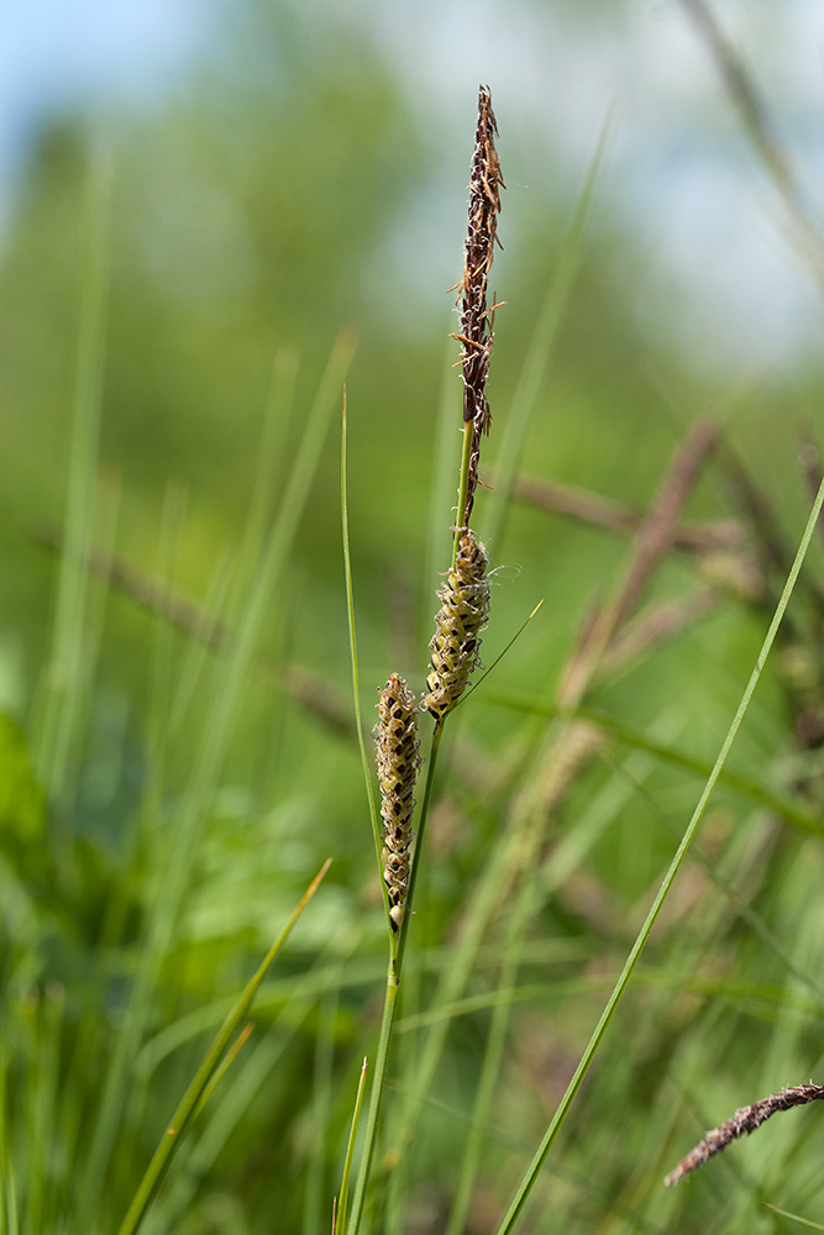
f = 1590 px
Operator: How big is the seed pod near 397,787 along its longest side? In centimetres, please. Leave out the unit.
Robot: 2.5
